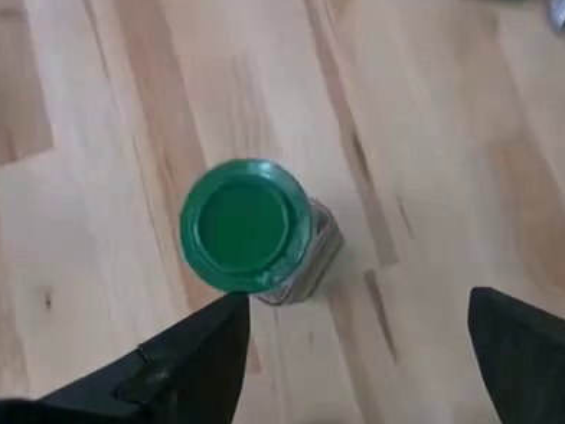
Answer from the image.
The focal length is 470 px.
Question: Give me the range from the camera to pixel (407, 64). A rough figure will do. Write numbers in words.
Answer: twenty-six centimetres

Question: Next: pixel (480, 22) or pixel (515, 333), which is closer to the camera?
Answer: pixel (515, 333)

Question: Which object, pixel (59, 58) or pixel (486, 90), has more distance to the camera?
Answer: pixel (59, 58)

Question: Can you measure pixel (486, 90) to pixel (407, 64)? A rough figure will do. Write numbers in words.
Answer: five centimetres

Question: What's the distance from my viewpoint to pixel (254, 114)? A rough figure will do. Write numbers in words.
Answer: twenty-seven centimetres

Question: Report the depth value at pixel (320, 77). A rough figure will do. Write numbers in words.
Answer: twenty-seven centimetres

Question: Measure the straight-line distance from pixel (515, 333) to pixel (254, 114). A rough figure will do. Write numbers in words.
Answer: twenty-one centimetres

